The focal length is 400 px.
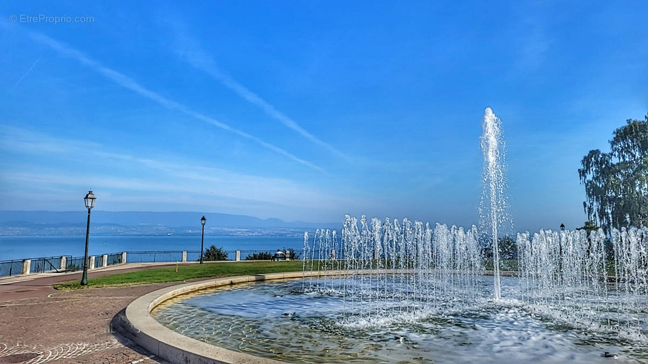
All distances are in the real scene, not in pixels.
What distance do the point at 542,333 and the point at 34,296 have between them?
1568 cm

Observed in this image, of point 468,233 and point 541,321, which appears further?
point 468,233

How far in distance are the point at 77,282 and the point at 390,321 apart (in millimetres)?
14156

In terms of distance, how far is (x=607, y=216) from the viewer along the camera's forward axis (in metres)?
33.7

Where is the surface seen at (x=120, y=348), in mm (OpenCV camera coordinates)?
(-3797, 3106, 7402)

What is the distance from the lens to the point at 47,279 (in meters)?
19.0

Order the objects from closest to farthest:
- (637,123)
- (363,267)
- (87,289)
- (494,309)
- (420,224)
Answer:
(494,309) < (87,289) < (420,224) < (363,267) < (637,123)

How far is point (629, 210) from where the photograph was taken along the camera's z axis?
105 ft

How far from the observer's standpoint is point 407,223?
75.1ft

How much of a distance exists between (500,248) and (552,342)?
30.4 m

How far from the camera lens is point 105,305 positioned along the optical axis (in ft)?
38.6

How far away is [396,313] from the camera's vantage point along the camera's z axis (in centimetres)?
1128

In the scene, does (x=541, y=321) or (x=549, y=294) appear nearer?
(x=541, y=321)

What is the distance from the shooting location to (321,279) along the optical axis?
19.9 meters

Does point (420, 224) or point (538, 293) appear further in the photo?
point (420, 224)

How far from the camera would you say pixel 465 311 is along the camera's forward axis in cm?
1170

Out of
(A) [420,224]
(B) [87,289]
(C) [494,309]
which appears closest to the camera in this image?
(C) [494,309]

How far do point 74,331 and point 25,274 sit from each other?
1643 cm

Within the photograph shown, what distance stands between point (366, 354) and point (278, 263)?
21.9 meters

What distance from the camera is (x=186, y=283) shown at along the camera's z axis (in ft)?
50.5

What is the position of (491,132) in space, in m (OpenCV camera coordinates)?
(7.99, -2.35, 18.95)

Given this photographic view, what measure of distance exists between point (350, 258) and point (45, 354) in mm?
17982

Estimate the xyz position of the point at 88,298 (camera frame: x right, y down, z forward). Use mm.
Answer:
(-7768, 3844, 13062)
